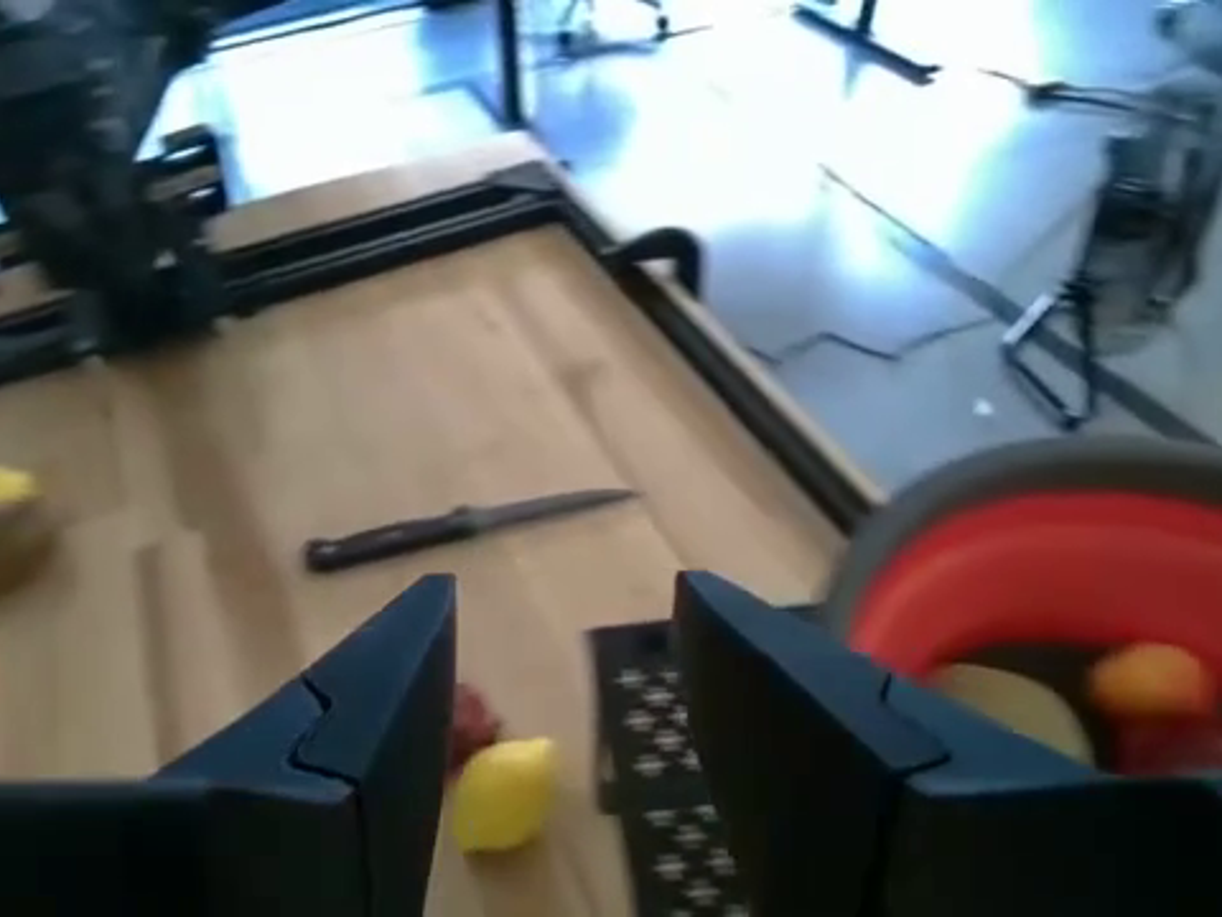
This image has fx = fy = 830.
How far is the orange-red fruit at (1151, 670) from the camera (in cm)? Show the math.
Physical size ≈ 2.3 cm
Edge pixels: (1151, 643), (1151, 717)
Size in pixels = 717 - 643 = 74 px
Distance = focal length × physical size / size in pixels = 830 × 2.3 / 74 = 25.8 cm
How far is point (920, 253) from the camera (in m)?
2.144
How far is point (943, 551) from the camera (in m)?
0.250
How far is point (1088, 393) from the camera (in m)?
1.664
